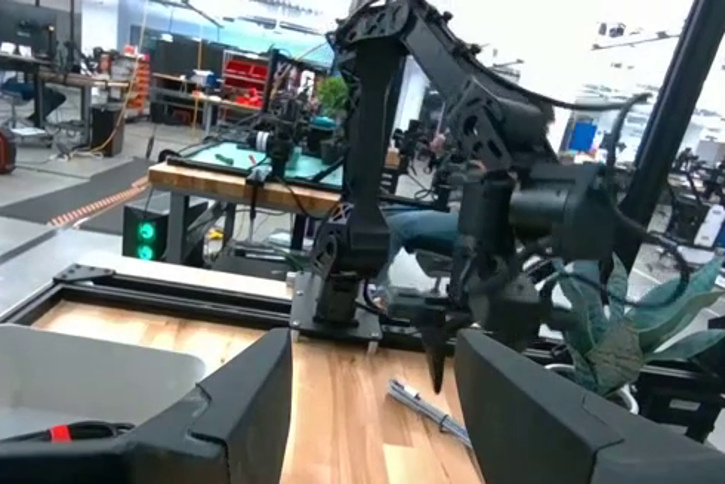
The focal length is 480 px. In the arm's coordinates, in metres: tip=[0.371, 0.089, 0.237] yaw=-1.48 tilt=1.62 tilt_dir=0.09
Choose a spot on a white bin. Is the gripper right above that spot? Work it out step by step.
White bin: at (21, 379)
Spot straight below the gripper: below the image
Error right in the image ≈ -0.256 m
Error up in the image ≈ 0.260 m
Image right, in the arm's axes = (cos(yaw), sin(yaw)) = (cos(-1.48), sin(-1.48)) = (0.091, -0.996)
Image up, in the arm's axes = (-sin(yaw), cos(yaw)) = (0.996, 0.091)
Move = error right × image right + error up × image up = -0.256 × (0.091, -0.996) + 0.260 × (0.996, 0.091) = (0.236, 0.279) m
New position = tip + move = (0.371, 0.089) + (0.236, 0.279) = (0.607, 0.368) m
Length of the move = √(0.236² + 0.279²) = 0.365 m
Lined up (within 0.02 m)? 0.365 ≥ 0.02, so no
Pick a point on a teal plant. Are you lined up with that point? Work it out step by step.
Teal plant: at (616, 335)
Spot straight below the gripper: below the image
Error right in the image ≈ 0.266 m
Error up in the image ≈ 0.308 m
Image right, in the arm's axes = (cos(yaw), sin(yaw)) = (cos(-1.48), sin(-1.48)) = (0.091, -0.996)
Image up, in the arm's axes = (-sin(yaw), cos(yaw)) = (0.996, 0.091)
Move = error right × image right + error up × image up = 0.266 × (0.091, -0.996) + 0.308 × (0.996, 0.091) = (0.331, -0.237) m
New position = tip + move = (0.371, 0.089) + (0.331, -0.237) = (0.702, -0.148) m
Length of the move = √(0.331² + (-0.237)²) = 0.407 m
Lined up (within 0.02 m)? 0.407 ≥ 0.02, so no
